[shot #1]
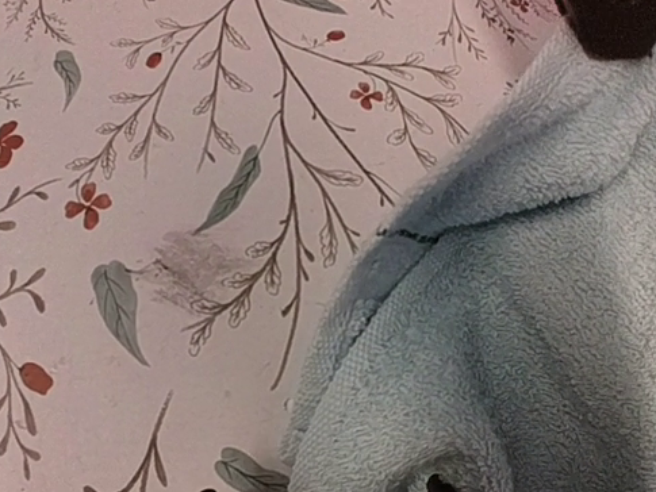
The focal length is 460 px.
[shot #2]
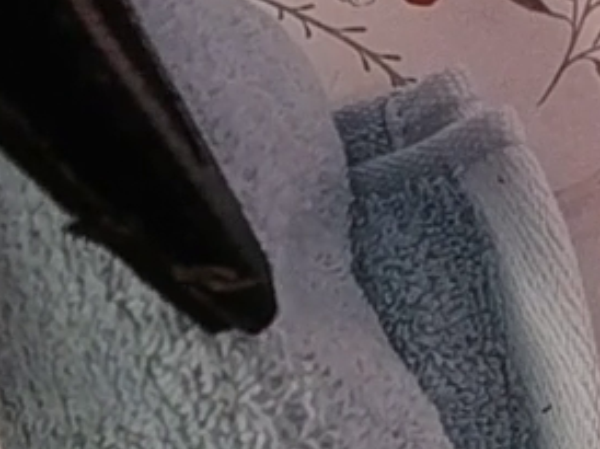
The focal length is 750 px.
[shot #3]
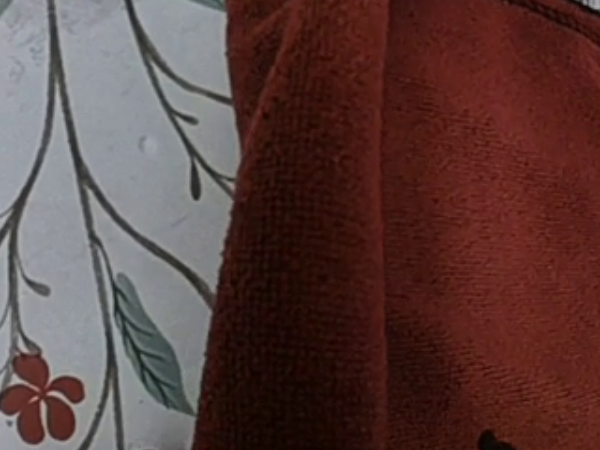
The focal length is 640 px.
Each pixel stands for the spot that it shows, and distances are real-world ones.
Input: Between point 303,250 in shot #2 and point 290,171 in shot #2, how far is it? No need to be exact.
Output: 1 cm
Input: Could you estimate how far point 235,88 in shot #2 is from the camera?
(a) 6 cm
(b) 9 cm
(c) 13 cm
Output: b
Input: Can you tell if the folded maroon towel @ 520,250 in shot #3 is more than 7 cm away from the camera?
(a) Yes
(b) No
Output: a
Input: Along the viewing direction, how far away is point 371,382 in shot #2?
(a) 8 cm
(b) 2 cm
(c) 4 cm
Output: a
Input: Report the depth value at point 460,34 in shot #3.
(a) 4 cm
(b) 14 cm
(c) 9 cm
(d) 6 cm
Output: b
